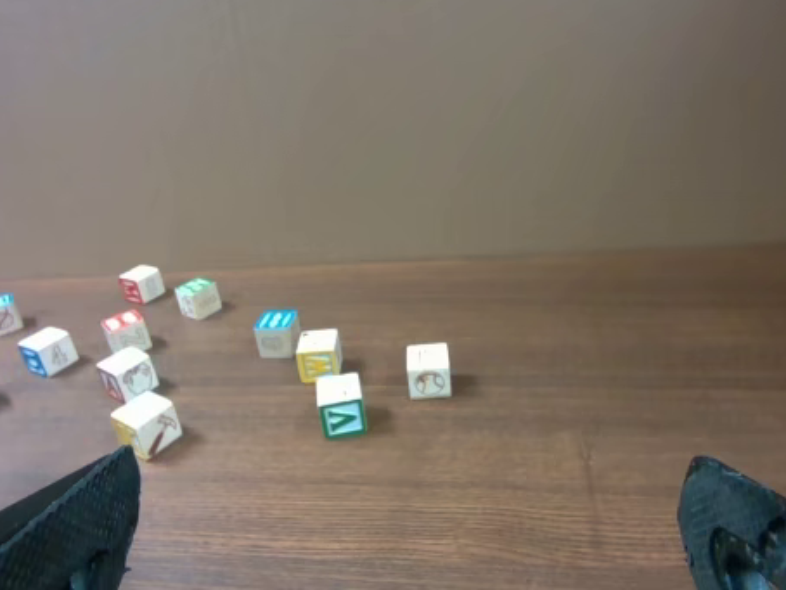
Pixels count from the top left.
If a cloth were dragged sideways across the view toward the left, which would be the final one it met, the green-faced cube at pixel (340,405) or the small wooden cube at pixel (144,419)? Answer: the small wooden cube
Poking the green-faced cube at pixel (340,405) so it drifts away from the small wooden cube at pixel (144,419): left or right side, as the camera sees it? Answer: left
